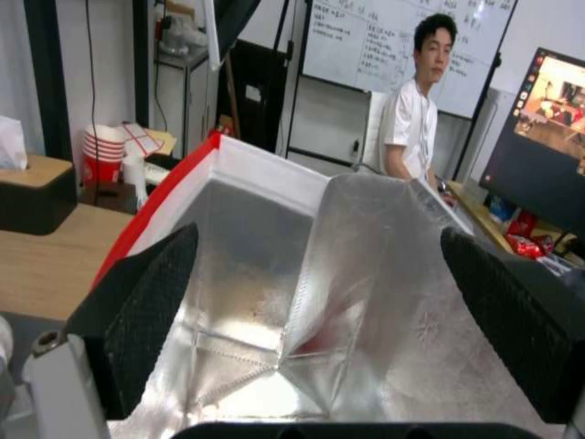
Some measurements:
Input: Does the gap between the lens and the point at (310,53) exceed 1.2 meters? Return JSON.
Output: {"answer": true}
